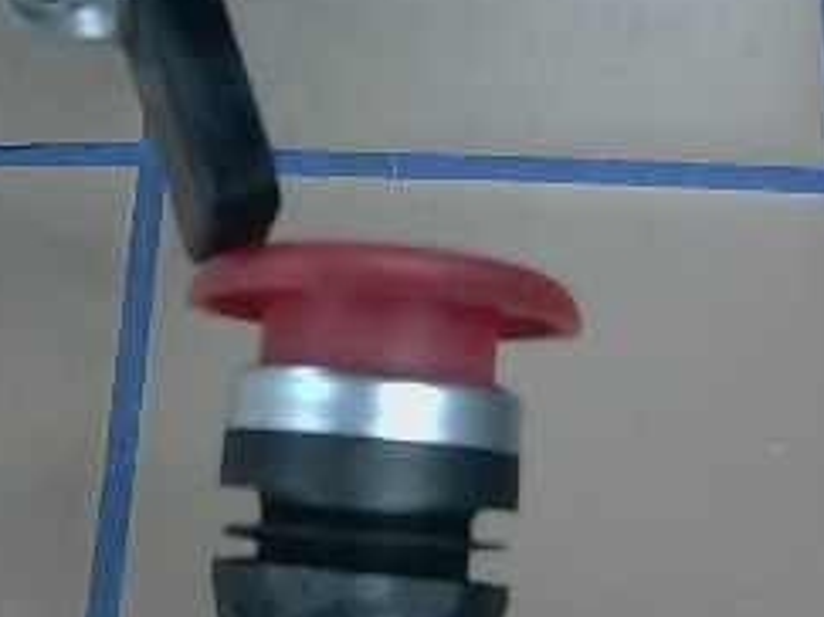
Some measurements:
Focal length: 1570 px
How much jaw opening does the red cap at pixel (x=364, y=310) require in centimeters? -> 1.2 centimetres
How long do you think the red cap at pixel (x=364, y=310) is in centimeters? -> 3.6 centimetres
what depth is the red cap at pixel (x=364, y=310) at
Answer in centimeters. -> 14.3 centimetres
